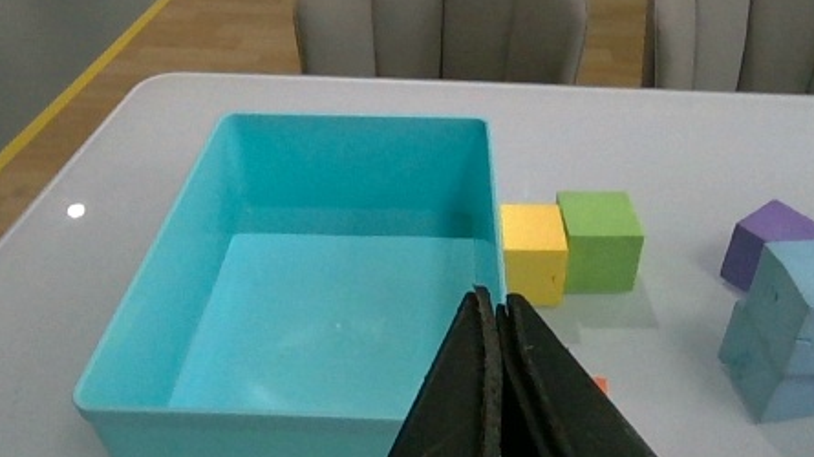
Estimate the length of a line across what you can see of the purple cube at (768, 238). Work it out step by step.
True span ≈ 7.7 cm
Edges: (721, 267), (806, 217)
Apparent span = √((806 − 721)² + (267 − 217)²) = 99 px
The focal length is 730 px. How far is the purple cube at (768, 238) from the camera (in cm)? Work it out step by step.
Distance from the camera = focal length × true span ÷ apparent span = 730 × 7.7 ÷ 99 = 56.8 cm
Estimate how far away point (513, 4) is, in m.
1.069
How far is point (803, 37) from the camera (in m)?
1.099
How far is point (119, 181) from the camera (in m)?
0.732
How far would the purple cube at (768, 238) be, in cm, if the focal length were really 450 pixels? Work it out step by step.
Distance from the camera = focal length × true span ÷ apparent span = 450 × 7.7 ÷ 99 = 35.0 cm
